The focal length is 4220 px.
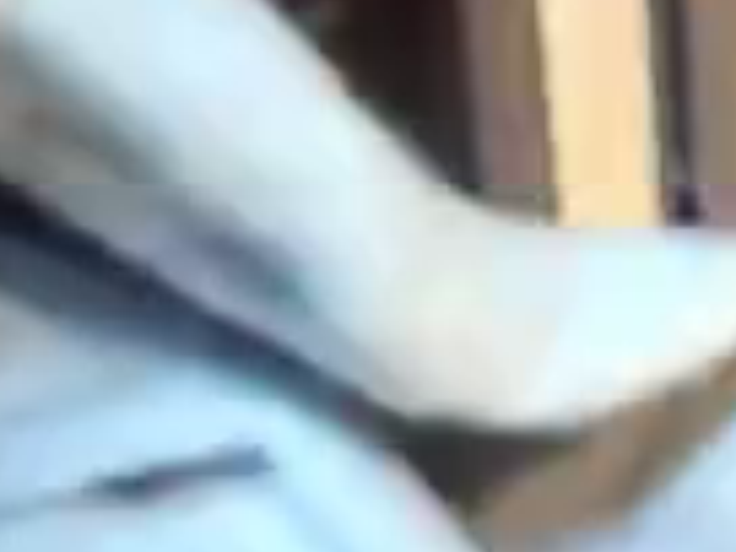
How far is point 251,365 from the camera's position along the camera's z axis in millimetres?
147

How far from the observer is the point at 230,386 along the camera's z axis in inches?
5.77

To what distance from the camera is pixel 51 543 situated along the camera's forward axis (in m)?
0.146

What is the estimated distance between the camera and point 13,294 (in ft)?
0.479

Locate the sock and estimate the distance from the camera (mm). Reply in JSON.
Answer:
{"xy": [354, 457], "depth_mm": 148}

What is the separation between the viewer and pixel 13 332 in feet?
0.480
